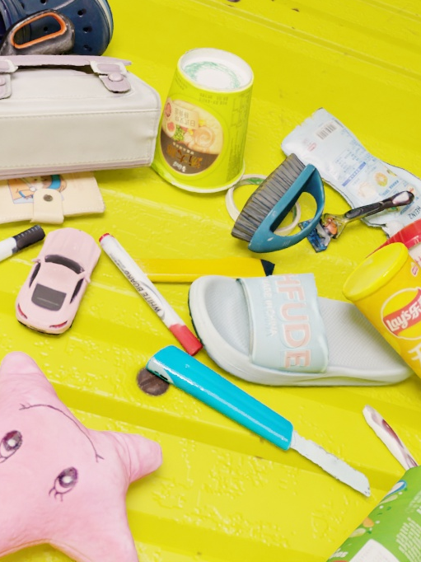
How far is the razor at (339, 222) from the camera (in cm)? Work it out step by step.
Edge pixels: (311, 244), (409, 191)
Physical span across the view ≈ 12.7 cm
Apparent span = √((409 − 311)² + (244 − 191)²) = 111 px
Focal length ≈ 760 px
Depth = focal length × physical span / apparent span = 760 × 12.7 / 111 = 87.0 cm
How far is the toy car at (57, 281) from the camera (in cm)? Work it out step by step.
Edge pixels: (78, 229), (35, 330)
Physical span across the view ≈ 10.0 cm
Apparent span = √((78 − 35)² + (330 − 229)²) = 110 px
Depth = focal length × physical span / apparent span = 760 × 10.0 / 110 = 69.1 cm
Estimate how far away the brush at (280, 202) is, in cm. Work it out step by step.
Edge pixels: (317, 170), (249, 249)
Physical span across the view ≈ 11.0 cm
Apparent span = √((317 − 249)² + (249 − 170)²) = 104 px
Depth = focal length × physical span / apparent span = 760 × 11.0 / 104 = 80.4 cm
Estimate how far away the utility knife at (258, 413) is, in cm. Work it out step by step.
Edge pixels: (154, 354), (369, 488)
Physical span across the view ≈ 22.4 cm
Apparent span = √((369 − 154)² + (488 − 354)²) = 253 px
Depth = focal length × physical span / apparent span = 760 × 22.4 / 253 = 67.3 cm
